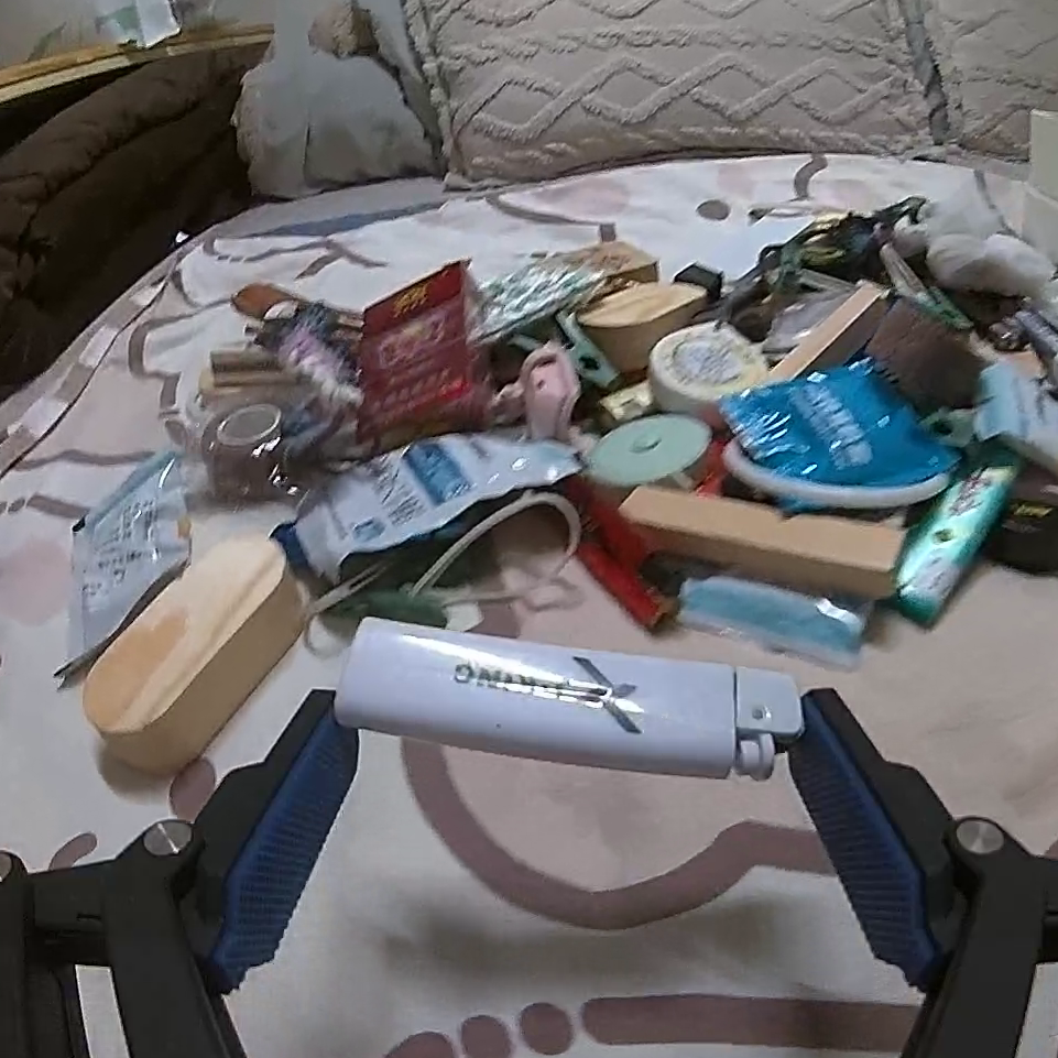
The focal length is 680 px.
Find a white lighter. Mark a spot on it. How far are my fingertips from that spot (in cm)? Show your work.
Where the fingertips would meet: pixel (564, 698), depth ~ 13.1 cm
White lighter: pixel (564, 698), depth ~ 10.2 cm
Forward = object depth - fingertip depth = 10.2 - 13.1 = -2.9 cm
Right of the fingertips ~ 0.0 cm
Down from the fingertips ~ -0.8 cm
Straight-line distance = sqrt(forward**2 + right**2 + down**2) = sqrt((-2.9)**2 + 0.0**2 + (-0.8)**2) = 3.0 cm
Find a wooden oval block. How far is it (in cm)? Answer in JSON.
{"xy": [195, 654], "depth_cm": 17.1}
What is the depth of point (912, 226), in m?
0.33
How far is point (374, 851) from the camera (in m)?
0.14
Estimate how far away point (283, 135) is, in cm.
73.0
